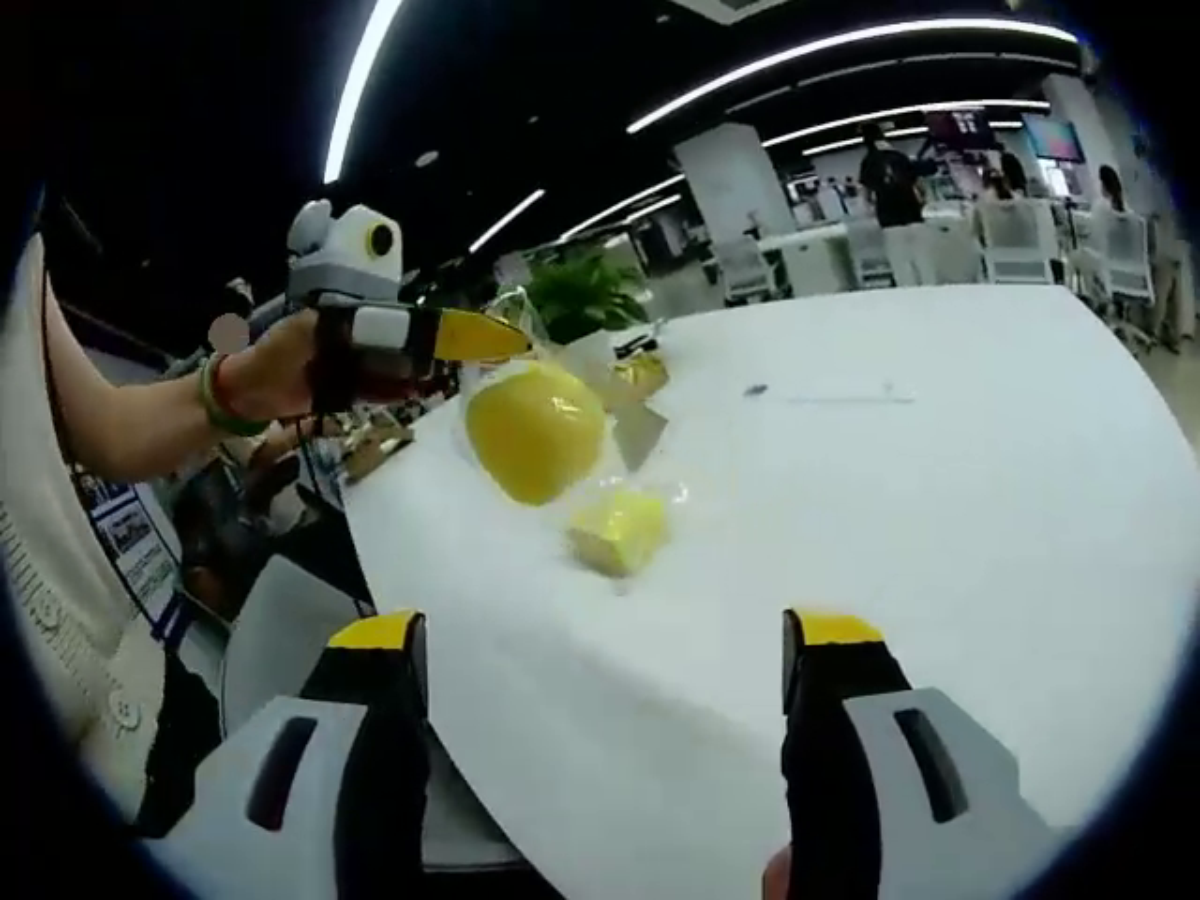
### If an editor dragged the two together until they overlapped, respecting occlusion by depth, which of the yellow block at pixel (535, 430) or the potted plant would get covered?
the potted plant

### Moving your eyes upward from the bottom of the picture, which do you hit first: the potted plant or the yellow block at pixel (535, 430)?
the yellow block

### If the potted plant and the yellow block at pixel (535, 430) swapped places, would the potted plant look smaller to the camera afterward?
no

